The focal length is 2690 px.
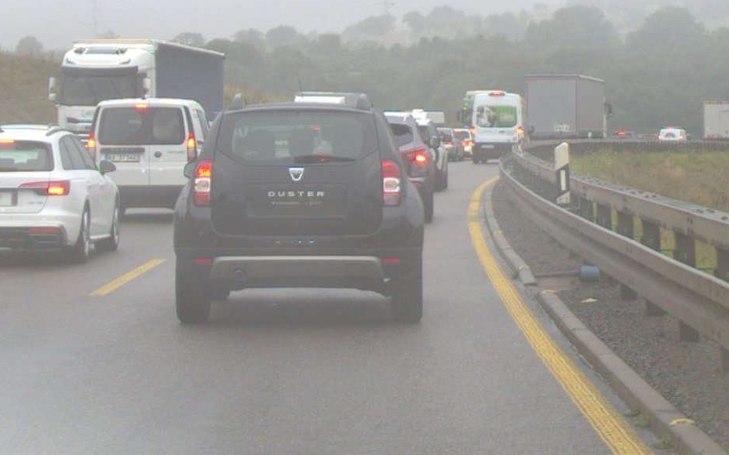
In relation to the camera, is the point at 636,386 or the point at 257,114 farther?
the point at 257,114

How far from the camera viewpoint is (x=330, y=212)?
1858 cm

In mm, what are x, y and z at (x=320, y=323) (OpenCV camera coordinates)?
(-307, 664, 18719)

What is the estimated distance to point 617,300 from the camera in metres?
21.0

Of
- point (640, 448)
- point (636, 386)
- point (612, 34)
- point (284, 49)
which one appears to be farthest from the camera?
point (612, 34)

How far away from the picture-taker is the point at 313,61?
18543mm

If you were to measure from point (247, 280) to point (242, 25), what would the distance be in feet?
5.78

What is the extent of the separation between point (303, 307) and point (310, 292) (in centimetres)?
13

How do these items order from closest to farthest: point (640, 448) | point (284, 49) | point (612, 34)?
point (640, 448), point (284, 49), point (612, 34)

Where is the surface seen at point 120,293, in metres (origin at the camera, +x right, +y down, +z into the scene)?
(-2.09, 0.56, 23.08)

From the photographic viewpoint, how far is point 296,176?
18599mm

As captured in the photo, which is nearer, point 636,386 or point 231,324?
point 636,386

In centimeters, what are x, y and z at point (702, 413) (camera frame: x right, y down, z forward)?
(163, 89, 1302)

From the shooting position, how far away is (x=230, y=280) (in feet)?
61.3

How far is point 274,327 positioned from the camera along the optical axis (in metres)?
18.8

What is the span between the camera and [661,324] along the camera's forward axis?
17945 mm

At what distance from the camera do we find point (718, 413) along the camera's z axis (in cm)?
1272

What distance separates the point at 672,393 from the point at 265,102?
5.47 metres

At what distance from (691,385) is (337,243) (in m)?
4.46

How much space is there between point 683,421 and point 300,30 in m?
6.61

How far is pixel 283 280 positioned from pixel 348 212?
65cm

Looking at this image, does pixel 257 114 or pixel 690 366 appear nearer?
pixel 690 366

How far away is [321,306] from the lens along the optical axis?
1864cm
